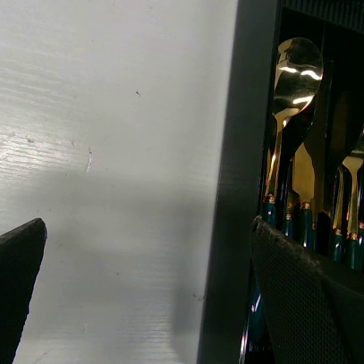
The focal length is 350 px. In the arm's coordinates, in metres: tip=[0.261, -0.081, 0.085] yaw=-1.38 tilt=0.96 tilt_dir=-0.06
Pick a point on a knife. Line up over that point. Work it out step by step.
Knife: at (305, 179)
Where the gripper would land: (111, 216)
Error right in the image ≈ 0.137 m
Error up in the image ≈ 0.025 m
Image right, in the arm's axes = (cos(yaw), sin(yaw)) = (cos(-1.38), sin(-1.38)) = (0.190, -0.982)
Image up, in the arm's axes = (-sin(yaw), cos(yaw)) = (0.982, 0.190)
Move = error right * image right + error up * image up = 0.137 * (0.190, -0.982) + 0.025 * (0.982, 0.190) = (0.051, -0.130) m
New position = tip + move = (0.261, -0.081) + (0.051, -0.130) = (0.312, -0.211) m
Length of the move = sqrt(0.051^2 + (-0.130)^2) = 0.140 m
Lined up before the move (within 0.02 m)? 0.140 >= 0.02, so no
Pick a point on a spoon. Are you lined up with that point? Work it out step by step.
Spoon: at (294, 85)
Where the gripper would land: (111, 216)
Error right in the image ≈ 0.099 m
Error up in the image ≈ 0.079 m
Image right, in the arm's axes = (cos(yaw), sin(yaw)) = (cos(-1.38), sin(-1.38)) = (0.190, -0.982)
Image up, in the arm's axes = (-sin(yaw), cos(yaw)) = (0.982, 0.190)
Move = error right * image right + error up * image up = 0.099 * (0.190, -0.982) + 0.079 * (0.982, 0.190) = (0.096, -0.082) m
New position = tip + move = (0.261, -0.081) + (0.096, -0.082) = (0.357, -0.163) m
Length of the move = sqrt(0.096^2 + (-0.082)^2) = 0.126 m
Lined up (within 0.02 m)? 0.126 >= 0.02, so no
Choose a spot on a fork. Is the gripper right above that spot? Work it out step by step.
Fork: at (356, 161)
Where the gripper would land: (111, 216)
Error right in the image ≈ 0.182 m
Error up in the image ≈ 0.039 m
Image right, in the arm's axes = (cos(yaw), sin(yaw)) = (cos(-1.38), sin(-1.38)) = (0.190, -0.982)
Image up, in the arm's axes = (-sin(yaw), cos(yaw)) = (0.982, 0.190)
Move = error right * image right + error up * image up = 0.182 * (0.190, -0.982) + 0.039 * (0.982, 0.190) = (0.073, -0.171) m
New position = tip + move = (0.261, -0.081) + (0.073, -0.171) = (0.334, -0.252) m
Length of the move = sqrt(0.073^2 + (-0.171)^2) = 0.186 m
Lined up (within 0.02 m)? 0.186 >= 0.02, so no
